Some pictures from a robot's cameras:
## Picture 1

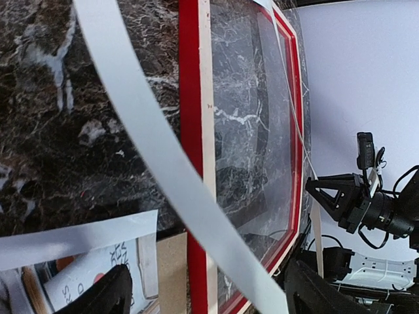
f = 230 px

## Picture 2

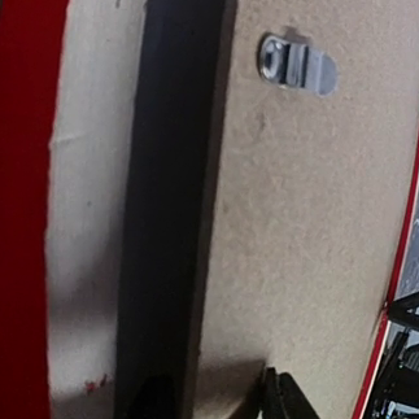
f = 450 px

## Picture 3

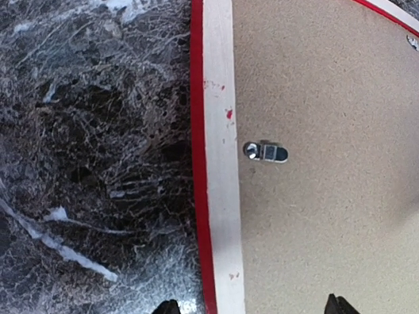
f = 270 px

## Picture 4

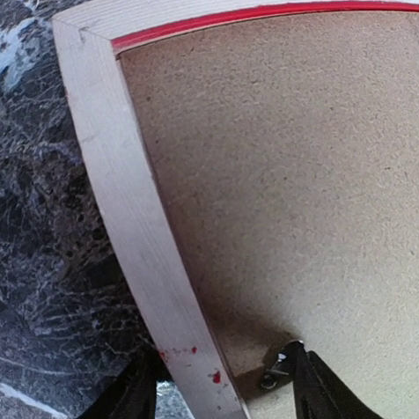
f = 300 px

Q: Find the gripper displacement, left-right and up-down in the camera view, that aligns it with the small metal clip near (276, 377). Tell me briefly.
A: Correction is 0.7 inches to the right and 0.3 inches down.
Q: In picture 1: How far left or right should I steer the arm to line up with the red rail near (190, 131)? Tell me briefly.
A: Approximately 0.5 inches to the left.
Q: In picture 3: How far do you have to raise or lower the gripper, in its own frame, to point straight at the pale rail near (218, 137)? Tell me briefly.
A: Moving 2.0 inches up aligns it.
